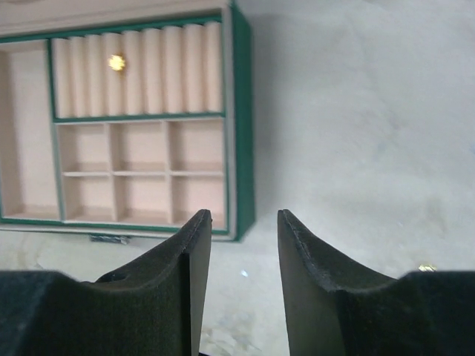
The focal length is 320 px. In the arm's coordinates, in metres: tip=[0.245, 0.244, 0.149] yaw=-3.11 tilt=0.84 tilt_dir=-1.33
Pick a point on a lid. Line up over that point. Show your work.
Lid: at (1, 16)
Spot straight below the gripper: (281, 187)
Offset right in the picture ≈ -0.217 m
Offset up in the picture ≈ 0.141 m
Picture right, in the arm's axes = (cos(yaw), sin(yaw)) = (cos(-3.11), sin(-3.11)) = (-1.000, -0.032)
Picture up, in the arm's axes = (-sin(yaw), cos(yaw)) = (0.032, -1.000)
Move = offset right × picture right + offset up × picture up = -0.217 × (-1.000, -0.032) + 0.141 × (0.032, -1.000) = (0.222, -0.134) m
Goal = tip + move = (0.245, 0.244) + (0.222, -0.134) = (0.467, 0.110) m
Length of the move = √(0.222² + (-0.134)²) = 0.259 m
Lined up to begin with (within 0.02 m)? 0.259 ≥ 0.02, so no
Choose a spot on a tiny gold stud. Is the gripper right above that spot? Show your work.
Tiny gold stud: at (115, 61)
Spot straight below the gripper: (281, 187)
Offset right in the picture ≈ -0.115 m
Offset up in the picture ≈ 0.099 m
Picture right, in the arm's axes = (cos(yaw), sin(yaw)) = (cos(-3.11), sin(-3.11)) = (-1.000, -0.032)
Picture up, in the arm's axes = (-sin(yaw), cos(yaw)) = (0.032, -1.000)
Move = offset right × picture right + offset up × picture up = -0.115 × (-1.000, -0.032) + 0.099 × (0.032, -1.000) = (0.118, -0.095) m
Goal = tip + move = (0.245, 0.244) + (0.118, -0.095) = (0.363, 0.149) m
Length of the move = √(0.118² + (-0.095)²) = 0.151 m
Lined up (within 0.02 m)? 0.151 ≥ 0.02, so no
